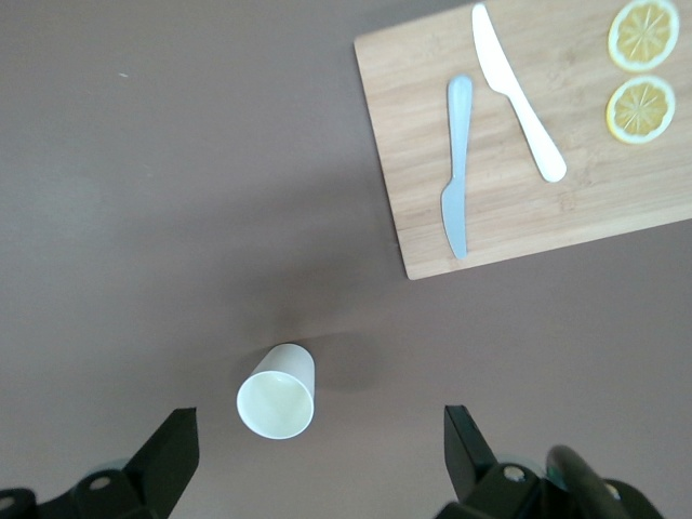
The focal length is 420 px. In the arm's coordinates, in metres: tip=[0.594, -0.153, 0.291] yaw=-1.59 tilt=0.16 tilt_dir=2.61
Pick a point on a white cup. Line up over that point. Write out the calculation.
White cup: at (275, 400)
Spot straight below the gripper: (356, 248)
Error right in the image ≈ -0.084 m
Error up in the image ≈ -0.152 m
Image right, in the arm's axes = (cos(yaw), sin(yaw)) = (cos(-1.59), sin(-1.59)) = (-0.019, -1.000)
Image up, in the arm's axes = (-sin(yaw), cos(yaw)) = (1.000, -0.019)
Move = error right × image right + error up × image up = -0.084 × (-0.019, -1.000) + (-0.152) × (1.000, -0.019) = (-0.150, 0.087) m
Target = tip + move = (0.594, -0.153) + (-0.150, 0.087) = (0.444, -0.066) m
Length of the move = √((-0.150)² + 0.087²) = 0.173 m
Lined up before the move (within 0.02 m)? 0.173 ≥ 0.02, so no
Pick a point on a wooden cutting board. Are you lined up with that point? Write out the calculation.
Wooden cutting board: at (621, 188)
Spot straight below the gripper: (356, 248)
Error right in the image ≈ 0.261 m
Error up in the image ≈ 0.063 m
Image right, in the arm's axes = (cos(yaw), sin(yaw)) = (cos(-1.59), sin(-1.59)) = (-0.019, -1.000)
Image up, in the arm's axes = (-sin(yaw), cos(yaw)) = (1.000, -0.019)
Move = error right × image right + error up × image up = 0.261 × (-0.019, -1.000) + 0.063 × (1.000, -0.019) = (0.058, -0.262) m
Target = tip + move = (0.594, -0.153) + (0.058, -0.262) = (0.652, -0.415) m
Length of the move = √(0.058² + (-0.262)²) = 0.268 m
Lined up (within 0.02 m)? 0.268 ≥ 0.02, so no
